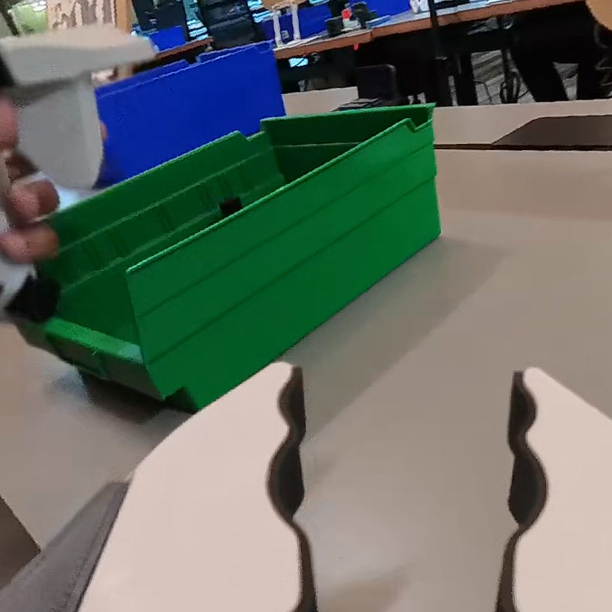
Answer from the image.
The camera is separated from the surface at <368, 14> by 260.6 centimeters.
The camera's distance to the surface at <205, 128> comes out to 91.9 centimeters.
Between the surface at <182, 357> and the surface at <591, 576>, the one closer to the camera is the surface at <591, 576>.
